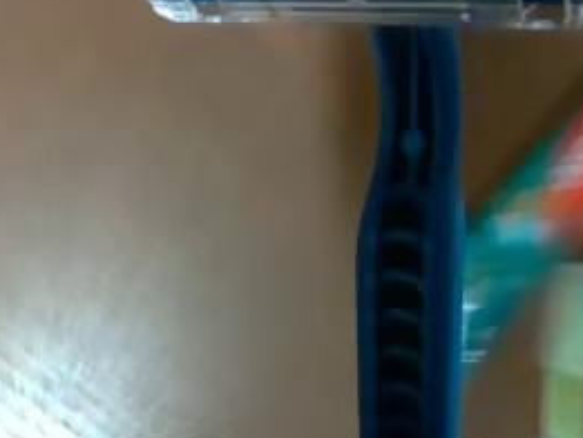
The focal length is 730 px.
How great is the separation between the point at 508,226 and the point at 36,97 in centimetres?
15.3

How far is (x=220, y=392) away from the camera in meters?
0.242

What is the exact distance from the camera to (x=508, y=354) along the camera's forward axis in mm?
246

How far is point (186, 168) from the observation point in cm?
23.8

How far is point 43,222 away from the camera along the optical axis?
9.31 inches

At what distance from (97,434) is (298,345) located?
70mm

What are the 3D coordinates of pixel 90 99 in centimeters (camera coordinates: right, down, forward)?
(-6.1, -3.7, 23.5)

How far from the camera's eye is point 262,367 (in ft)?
0.793

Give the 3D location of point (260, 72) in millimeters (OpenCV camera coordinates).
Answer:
(-9, -47, 237)

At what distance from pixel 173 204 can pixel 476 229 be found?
0.098m

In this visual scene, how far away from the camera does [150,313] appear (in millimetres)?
239

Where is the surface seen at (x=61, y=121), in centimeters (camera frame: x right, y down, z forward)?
(-7.0, -3.0, 23.5)

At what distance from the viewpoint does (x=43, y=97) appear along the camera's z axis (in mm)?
235

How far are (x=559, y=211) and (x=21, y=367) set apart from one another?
18.0 centimetres

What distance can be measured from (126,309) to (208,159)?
54 millimetres

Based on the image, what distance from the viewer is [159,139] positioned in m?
0.237

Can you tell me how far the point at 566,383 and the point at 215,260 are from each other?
13.0 cm

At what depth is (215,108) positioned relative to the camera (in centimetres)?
23.7
